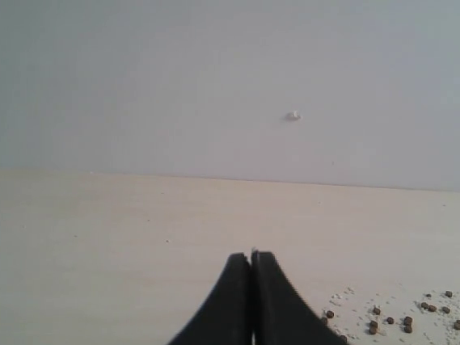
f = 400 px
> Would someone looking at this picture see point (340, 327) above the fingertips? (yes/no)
No
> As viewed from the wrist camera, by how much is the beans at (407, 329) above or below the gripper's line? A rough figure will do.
Down 216 mm
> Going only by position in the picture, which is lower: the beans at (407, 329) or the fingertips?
The beans at (407, 329)
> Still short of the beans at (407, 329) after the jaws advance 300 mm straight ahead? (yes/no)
No
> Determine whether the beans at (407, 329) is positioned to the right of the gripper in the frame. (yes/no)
Yes
